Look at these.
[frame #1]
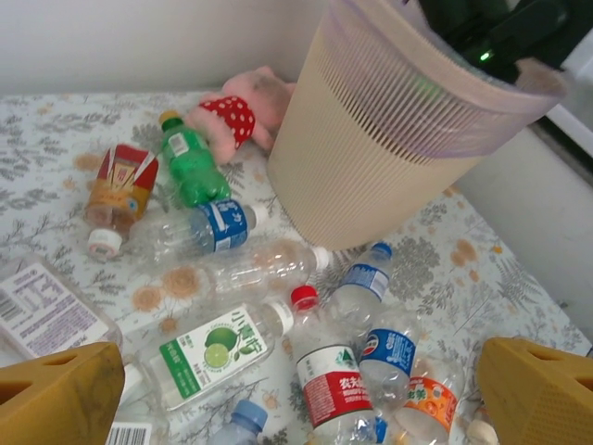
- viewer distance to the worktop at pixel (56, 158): 0.44 meters
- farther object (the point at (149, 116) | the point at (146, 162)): The point at (149, 116)
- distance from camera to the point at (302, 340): 0.40 meters
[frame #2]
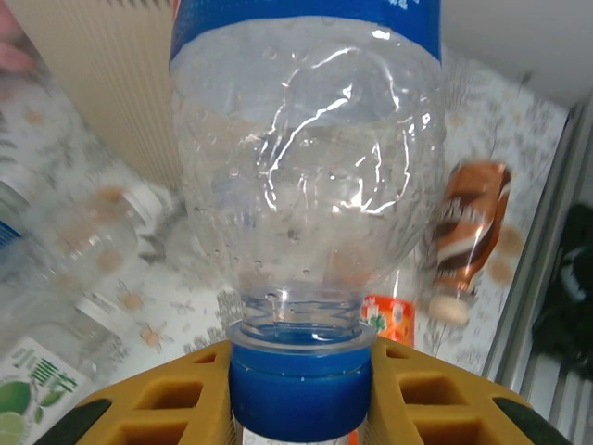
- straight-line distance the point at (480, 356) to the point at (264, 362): 0.33 meters
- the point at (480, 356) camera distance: 0.33 meters
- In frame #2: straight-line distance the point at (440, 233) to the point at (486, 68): 0.32 meters
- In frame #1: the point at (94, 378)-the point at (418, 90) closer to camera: The point at (94, 378)
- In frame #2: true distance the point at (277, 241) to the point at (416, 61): 0.05 meters
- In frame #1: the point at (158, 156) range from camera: 0.50 meters
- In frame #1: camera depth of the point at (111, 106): 0.53 meters
